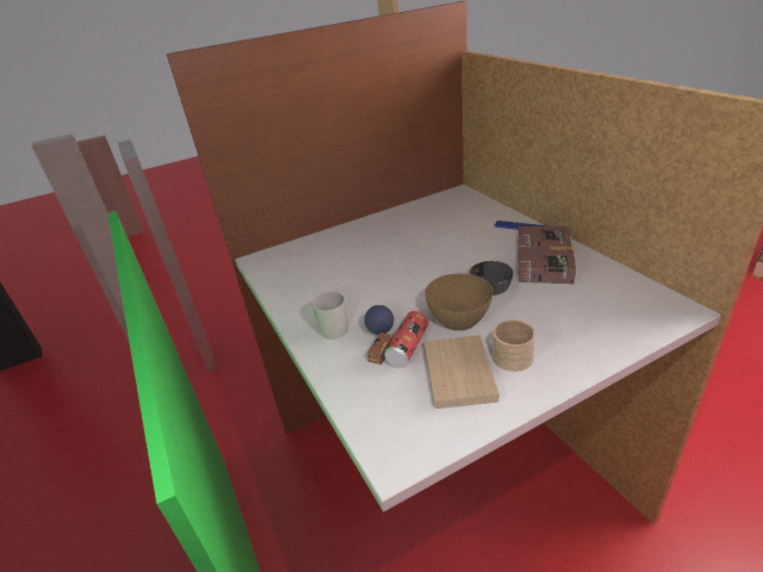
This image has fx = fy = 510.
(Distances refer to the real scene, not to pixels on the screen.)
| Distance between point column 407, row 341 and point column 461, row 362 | 11.8 centimeters |
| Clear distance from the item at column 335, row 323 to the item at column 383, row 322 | 4.0 centimeters |
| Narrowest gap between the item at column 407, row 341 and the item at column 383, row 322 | 2.0 centimeters |
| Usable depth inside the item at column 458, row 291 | 7.0 centimeters |
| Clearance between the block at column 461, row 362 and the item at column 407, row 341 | 0.9 centimeters |
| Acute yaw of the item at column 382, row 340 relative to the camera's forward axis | 28° |
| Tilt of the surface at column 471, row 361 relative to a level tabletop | 0° |
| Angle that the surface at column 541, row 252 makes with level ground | 0° |
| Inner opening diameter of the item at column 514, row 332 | 7.3 centimeters |
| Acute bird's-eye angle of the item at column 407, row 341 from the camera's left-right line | 67° |
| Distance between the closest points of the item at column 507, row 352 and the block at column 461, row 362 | 1.4 centimeters |
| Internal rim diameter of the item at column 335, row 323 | 6.9 centimeters |
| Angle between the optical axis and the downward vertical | 56° |
